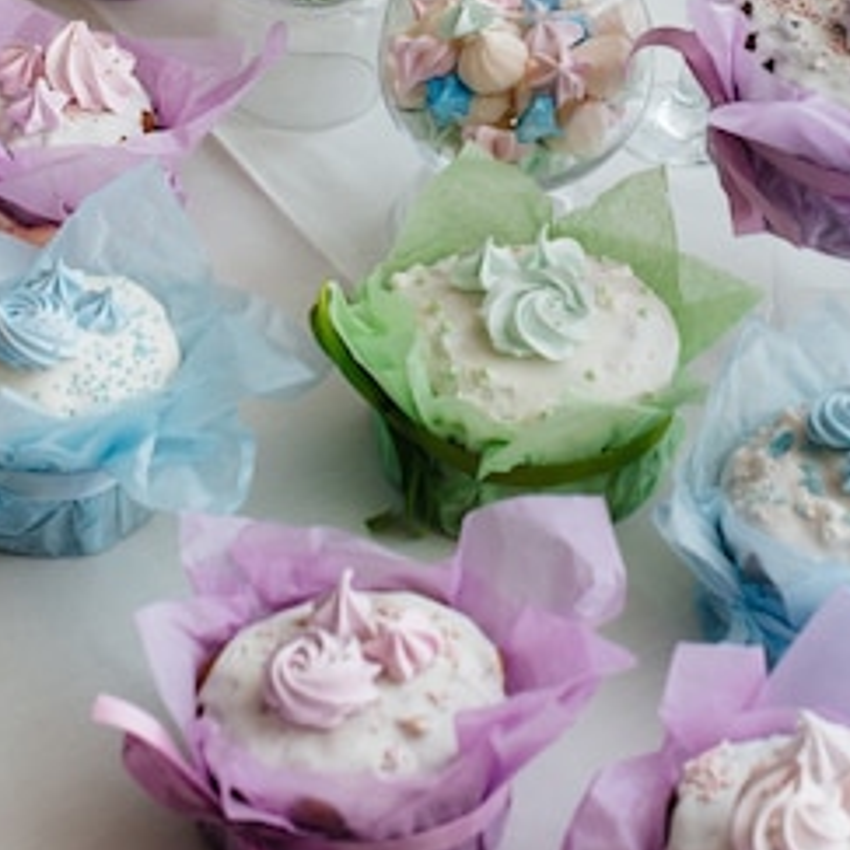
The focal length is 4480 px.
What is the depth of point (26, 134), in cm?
194.8
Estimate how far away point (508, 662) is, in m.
1.721
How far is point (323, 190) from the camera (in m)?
2.064
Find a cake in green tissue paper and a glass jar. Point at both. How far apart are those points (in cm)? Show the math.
Cake in green tissue paper: pixel (529, 341), depth: about 183.4 cm
Glass jar: pixel (515, 47), depth: about 194.4 cm
Offset in the image plane: about 11.8 cm
Depth offset = 194.4 - 183.4 = 11.0 cm
Total distance = sqrt(offset in the image plane^2 + depth offset^2) = sqrt(11.8^2 + 11.0^2) = 16.1 cm
